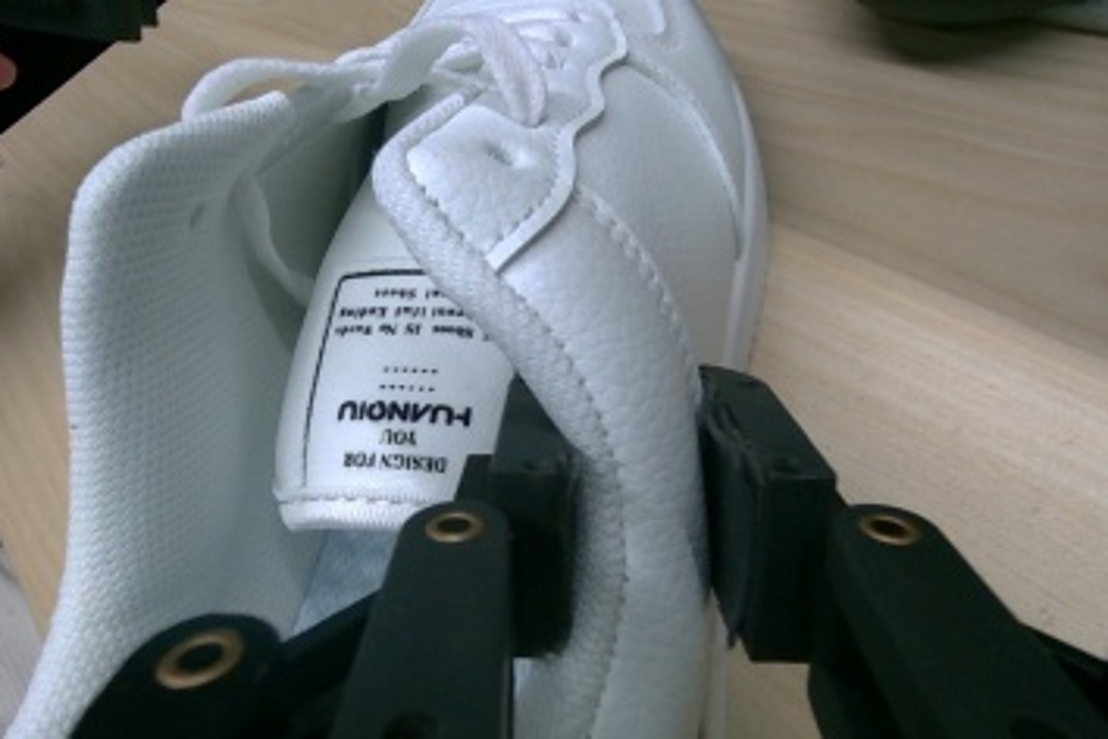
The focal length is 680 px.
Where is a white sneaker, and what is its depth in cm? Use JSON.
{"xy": [539, 248], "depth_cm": 8.7}
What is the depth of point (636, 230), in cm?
10.6
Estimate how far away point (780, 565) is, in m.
0.074
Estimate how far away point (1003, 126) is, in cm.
18.4
